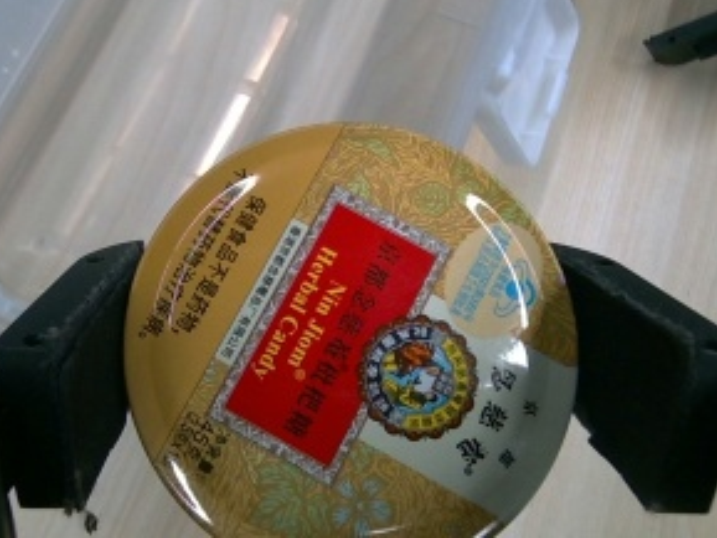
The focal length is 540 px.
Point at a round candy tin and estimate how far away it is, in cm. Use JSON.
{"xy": [353, 345], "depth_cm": 7.8}
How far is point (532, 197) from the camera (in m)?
0.259
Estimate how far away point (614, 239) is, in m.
0.251
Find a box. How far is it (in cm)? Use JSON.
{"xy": [16, 85], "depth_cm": 27.8}
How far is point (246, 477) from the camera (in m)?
0.075
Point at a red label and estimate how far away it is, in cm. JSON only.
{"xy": [363, 271], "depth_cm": 7.9}
